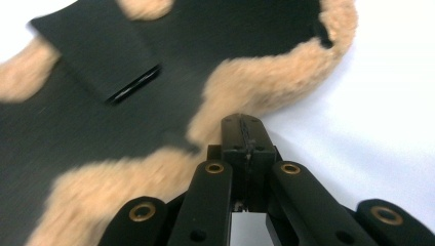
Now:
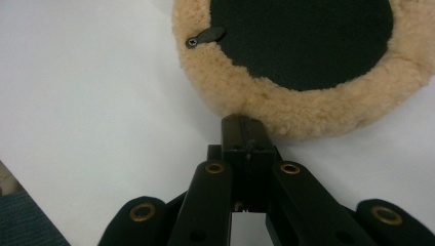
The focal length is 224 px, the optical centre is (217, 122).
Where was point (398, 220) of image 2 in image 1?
on the gripper
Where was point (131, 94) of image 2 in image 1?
out of view
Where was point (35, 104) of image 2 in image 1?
out of view
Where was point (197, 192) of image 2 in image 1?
on the gripper
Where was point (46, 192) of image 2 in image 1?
out of view
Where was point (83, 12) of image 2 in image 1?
out of view
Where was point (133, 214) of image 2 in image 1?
on the gripper
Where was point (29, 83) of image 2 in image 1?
out of view
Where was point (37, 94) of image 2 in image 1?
out of view
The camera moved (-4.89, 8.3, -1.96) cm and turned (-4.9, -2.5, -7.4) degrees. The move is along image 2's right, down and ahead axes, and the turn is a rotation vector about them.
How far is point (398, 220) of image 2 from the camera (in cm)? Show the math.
In image 1: it moves with the camera, so can't triangulate
Depth ≈ 5.4 cm
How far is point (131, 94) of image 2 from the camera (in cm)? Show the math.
In image 1: out of view, so can't triangulate
Depth ≈ 13.1 cm
